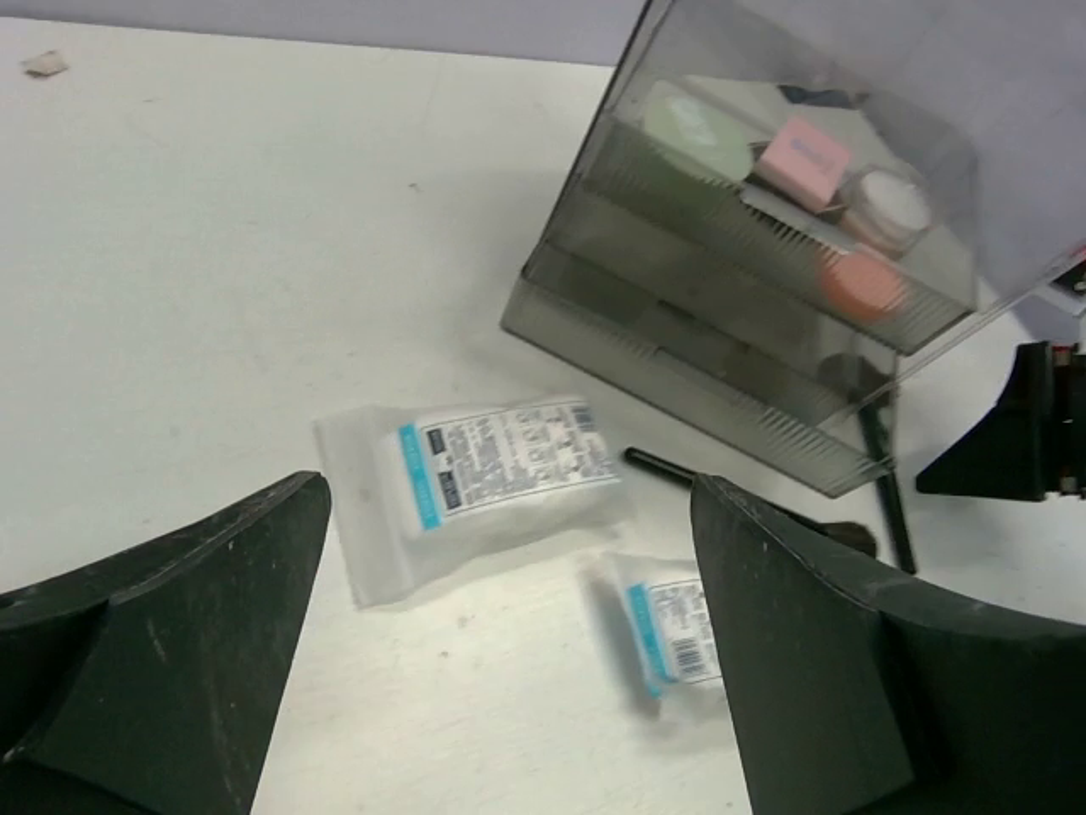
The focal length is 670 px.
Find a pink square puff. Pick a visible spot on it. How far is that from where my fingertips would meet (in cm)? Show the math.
Where the fingertips would meet: pixel (506, 489), depth: about 14.9 cm
Pink square puff: pixel (801, 162), depth: about 42.8 cm
Ahead = object depth - fingertip depth = 42.8 - 14.9 = 27.9 cm
Right of the fingertips: about 18.1 cm
Down from the fingertips: about -18.0 cm
Distance = sqrt(ahead^2 + right^2 + down^2) = sqrt(27.9^2 + 18.1^2 + (-18.0)^2) = 37.8 cm
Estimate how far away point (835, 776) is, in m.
0.080
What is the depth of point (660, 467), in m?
0.446
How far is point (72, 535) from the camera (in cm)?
32.7
